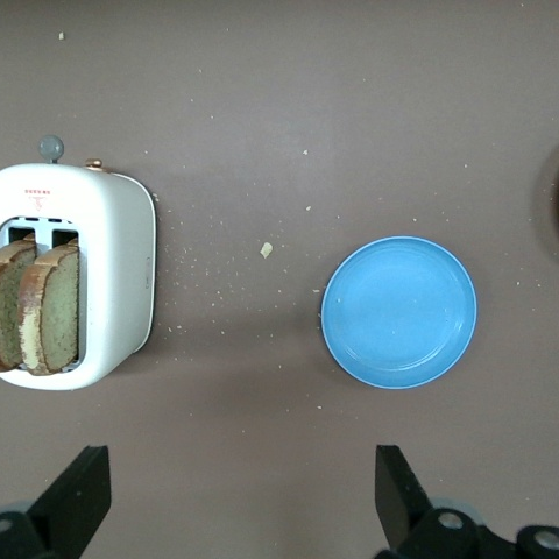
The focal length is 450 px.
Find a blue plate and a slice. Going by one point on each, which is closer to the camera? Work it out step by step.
Blue plate: at (400, 299), depth ≈ 58.8 cm
Slice: at (48, 297), depth ≈ 37.2 cm
Comparison: 37.2 < 58.8
Closer: slice
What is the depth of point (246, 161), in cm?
56.6
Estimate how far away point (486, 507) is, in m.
0.633
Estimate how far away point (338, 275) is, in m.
0.576
